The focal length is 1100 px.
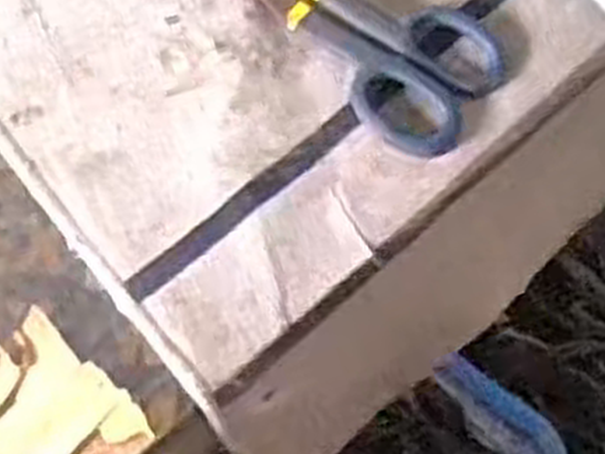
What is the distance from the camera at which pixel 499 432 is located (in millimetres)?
1111

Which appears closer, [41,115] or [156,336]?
[156,336]

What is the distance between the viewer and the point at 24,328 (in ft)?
1.863

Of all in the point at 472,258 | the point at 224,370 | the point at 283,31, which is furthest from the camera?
the point at 472,258

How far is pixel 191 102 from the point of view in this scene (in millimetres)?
604

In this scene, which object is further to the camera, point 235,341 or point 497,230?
point 497,230

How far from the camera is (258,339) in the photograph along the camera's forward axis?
550 millimetres

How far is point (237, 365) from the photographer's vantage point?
54.6cm

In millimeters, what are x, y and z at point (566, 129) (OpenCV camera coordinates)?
(183, -68, 756)

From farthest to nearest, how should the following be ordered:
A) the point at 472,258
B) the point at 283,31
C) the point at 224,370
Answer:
the point at 472,258, the point at 283,31, the point at 224,370

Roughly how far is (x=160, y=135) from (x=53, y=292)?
101mm

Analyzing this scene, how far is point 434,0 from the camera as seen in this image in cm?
60.3

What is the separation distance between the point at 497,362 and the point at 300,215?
0.693m

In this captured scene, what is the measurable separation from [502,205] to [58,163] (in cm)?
31.5

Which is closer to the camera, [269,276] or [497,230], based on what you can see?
[269,276]

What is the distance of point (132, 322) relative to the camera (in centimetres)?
56.1

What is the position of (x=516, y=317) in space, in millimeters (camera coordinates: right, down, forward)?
(239, 101, 1219)

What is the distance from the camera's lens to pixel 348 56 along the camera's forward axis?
0.600 meters

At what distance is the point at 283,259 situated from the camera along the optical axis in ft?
1.852

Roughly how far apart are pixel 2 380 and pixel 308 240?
0.554 feet

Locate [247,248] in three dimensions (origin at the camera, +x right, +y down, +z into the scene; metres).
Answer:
(-0.028, 0.011, 0.568)

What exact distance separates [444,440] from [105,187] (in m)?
0.685

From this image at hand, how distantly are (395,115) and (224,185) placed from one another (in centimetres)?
9.8
